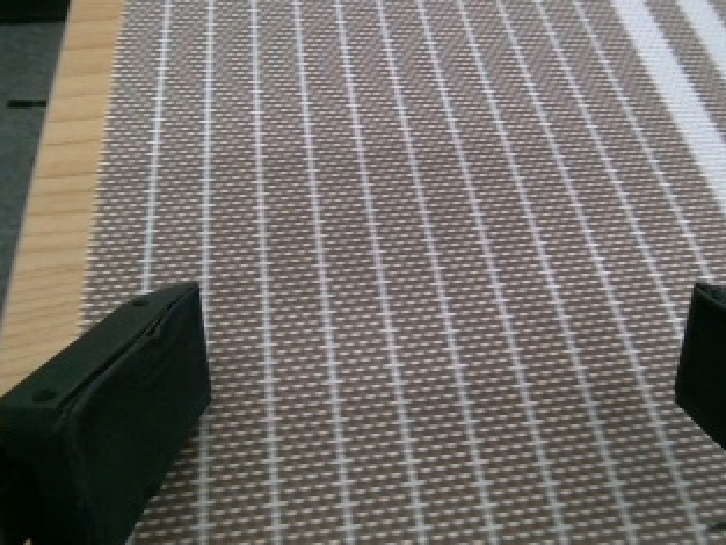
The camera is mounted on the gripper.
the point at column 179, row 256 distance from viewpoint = 116 mm
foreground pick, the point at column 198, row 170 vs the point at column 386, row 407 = the point at column 386, row 407
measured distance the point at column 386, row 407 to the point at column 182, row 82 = 104 mm
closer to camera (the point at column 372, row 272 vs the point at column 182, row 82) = the point at column 372, row 272
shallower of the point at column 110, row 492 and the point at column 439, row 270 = the point at column 110, row 492
